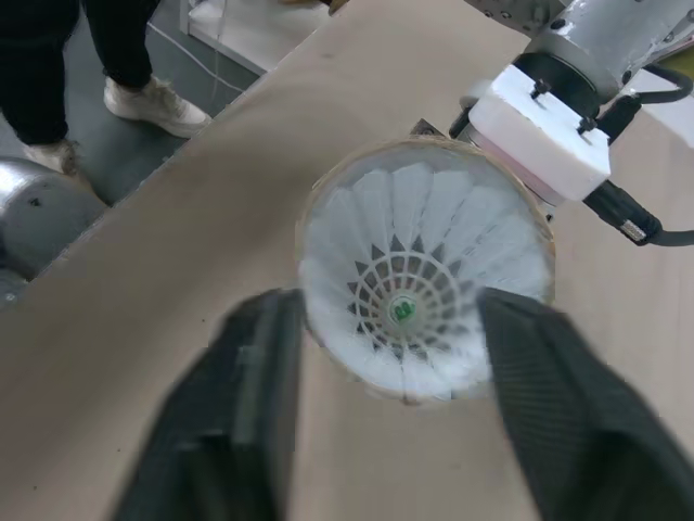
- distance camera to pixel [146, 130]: 1.09 m.
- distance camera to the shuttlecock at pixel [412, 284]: 0.13 m.
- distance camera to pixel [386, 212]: 0.12 m.
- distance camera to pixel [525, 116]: 0.13 m.
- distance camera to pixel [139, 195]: 0.23 m.
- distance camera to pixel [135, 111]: 1.05 m.
